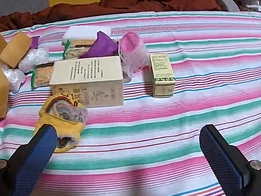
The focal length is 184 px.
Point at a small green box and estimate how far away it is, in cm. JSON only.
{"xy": [161, 78], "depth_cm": 25.9}
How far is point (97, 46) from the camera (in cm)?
29.7
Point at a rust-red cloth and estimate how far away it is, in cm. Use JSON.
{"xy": [125, 2], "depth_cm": 58.5}
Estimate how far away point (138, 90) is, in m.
0.28
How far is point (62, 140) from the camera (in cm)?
19.9
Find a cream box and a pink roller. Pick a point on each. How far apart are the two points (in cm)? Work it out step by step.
Cream box: at (87, 81), depth ~ 22.8 cm
Pink roller: at (134, 50), depth ~ 26.5 cm
Offset across the image ~ 7.4 cm
Depth offset = 26.5 - 22.8 = 3.7 cm
Total distance = sqrt(offset across the image**2 + depth offset**2) = sqrt(7.4**2 + 3.7**2) = 8.3 cm
